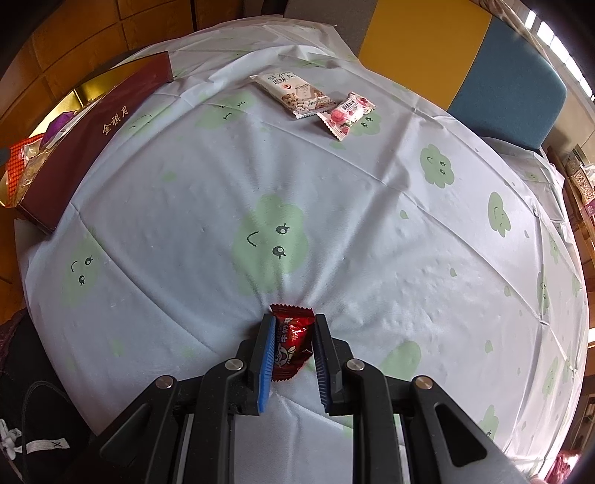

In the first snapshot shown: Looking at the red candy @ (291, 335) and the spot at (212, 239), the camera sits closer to the red candy @ (291, 335).
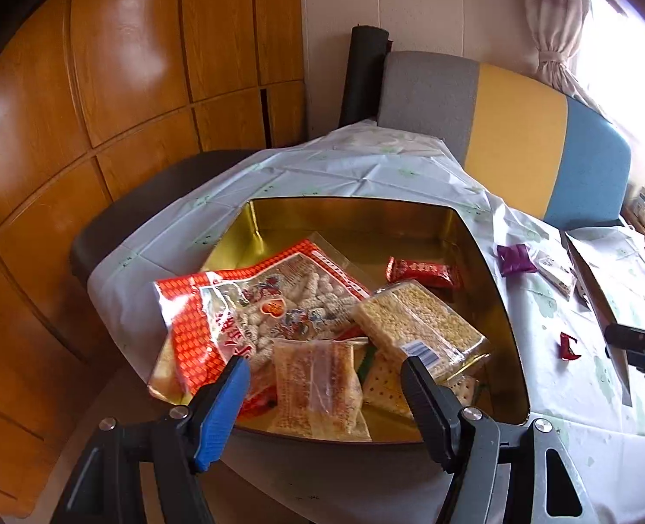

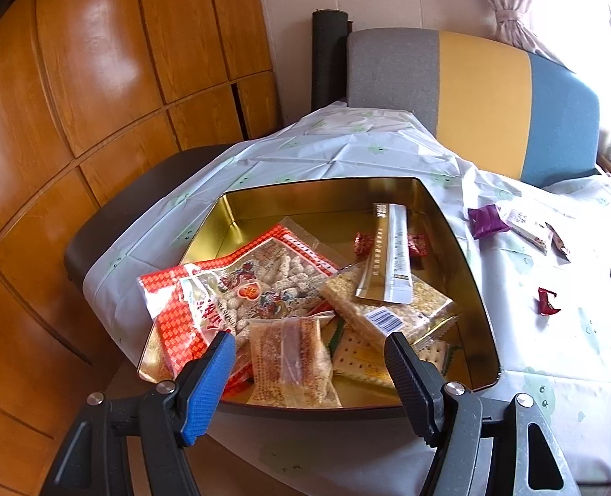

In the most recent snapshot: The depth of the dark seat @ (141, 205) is 21 in.
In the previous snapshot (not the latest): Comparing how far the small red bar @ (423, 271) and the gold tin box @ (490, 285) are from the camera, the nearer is the gold tin box.
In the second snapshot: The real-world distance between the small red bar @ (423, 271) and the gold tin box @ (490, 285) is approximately 3 in.
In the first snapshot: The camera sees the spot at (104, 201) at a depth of 5 in.
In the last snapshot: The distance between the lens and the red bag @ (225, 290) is 11 in.
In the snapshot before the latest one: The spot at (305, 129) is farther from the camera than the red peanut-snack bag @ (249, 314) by 45 in.
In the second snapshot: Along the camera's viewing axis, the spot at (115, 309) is 11 in out.
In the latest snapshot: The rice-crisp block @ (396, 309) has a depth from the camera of 7 in.
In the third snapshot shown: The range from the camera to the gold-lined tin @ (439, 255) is 10 in.
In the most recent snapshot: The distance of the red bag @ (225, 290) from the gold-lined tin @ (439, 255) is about 9 in.
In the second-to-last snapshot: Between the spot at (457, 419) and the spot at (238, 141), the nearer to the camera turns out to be the spot at (457, 419).
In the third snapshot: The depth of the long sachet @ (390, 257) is 9 in.
